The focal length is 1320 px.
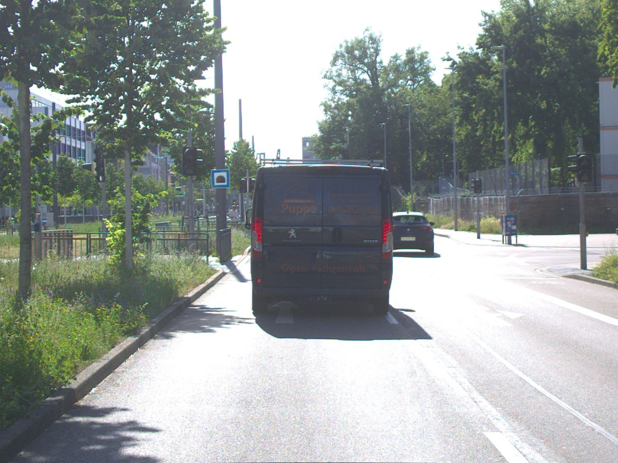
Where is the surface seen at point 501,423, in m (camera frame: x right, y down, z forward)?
(1.37, 1.36, 9.41)

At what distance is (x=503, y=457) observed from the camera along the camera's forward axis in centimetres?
824

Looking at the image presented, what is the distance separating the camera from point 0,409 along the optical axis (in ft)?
29.4

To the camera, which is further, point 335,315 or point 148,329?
point 335,315

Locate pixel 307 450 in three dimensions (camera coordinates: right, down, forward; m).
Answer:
(-0.01, 1.38, 8.39)

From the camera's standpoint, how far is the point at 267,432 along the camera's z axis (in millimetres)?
9129

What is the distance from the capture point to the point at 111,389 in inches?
439

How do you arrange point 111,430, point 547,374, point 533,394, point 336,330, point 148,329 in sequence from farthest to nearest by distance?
1. point 336,330
2. point 148,329
3. point 547,374
4. point 533,394
5. point 111,430

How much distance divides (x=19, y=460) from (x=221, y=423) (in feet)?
6.50

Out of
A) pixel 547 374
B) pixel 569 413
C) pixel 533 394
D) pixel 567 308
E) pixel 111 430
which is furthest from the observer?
pixel 567 308

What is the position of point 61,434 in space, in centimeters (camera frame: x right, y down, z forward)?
(-167, 136, 893)

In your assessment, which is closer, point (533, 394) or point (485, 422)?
point (485, 422)

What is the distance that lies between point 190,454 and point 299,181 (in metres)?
10.1

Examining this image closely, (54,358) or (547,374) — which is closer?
(54,358)

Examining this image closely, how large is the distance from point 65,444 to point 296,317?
405 inches

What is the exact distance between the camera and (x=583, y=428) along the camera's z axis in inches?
366

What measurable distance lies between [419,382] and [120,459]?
166 inches

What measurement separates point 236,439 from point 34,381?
1.89 meters

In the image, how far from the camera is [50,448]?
27.7ft

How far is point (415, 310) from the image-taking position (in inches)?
811

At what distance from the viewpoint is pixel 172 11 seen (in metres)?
25.6

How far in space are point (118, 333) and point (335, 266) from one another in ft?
16.5

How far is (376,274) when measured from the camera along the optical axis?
717 inches
